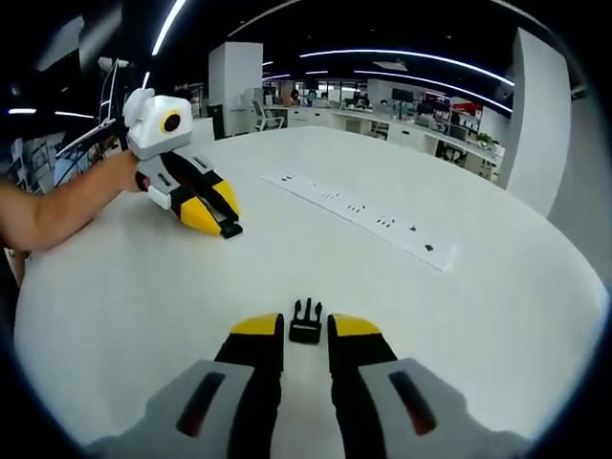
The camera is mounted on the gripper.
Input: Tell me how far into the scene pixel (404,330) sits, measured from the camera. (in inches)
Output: I'd estimate 4.5 in.
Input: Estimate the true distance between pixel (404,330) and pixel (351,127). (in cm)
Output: It's about 292.6 cm.
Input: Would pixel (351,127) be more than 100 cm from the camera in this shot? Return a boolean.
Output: true
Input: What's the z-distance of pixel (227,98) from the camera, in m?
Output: It's 3.515 m away.
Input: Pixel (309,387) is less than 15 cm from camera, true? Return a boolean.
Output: true
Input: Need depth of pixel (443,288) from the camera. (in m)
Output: Depth: 0.141 m.
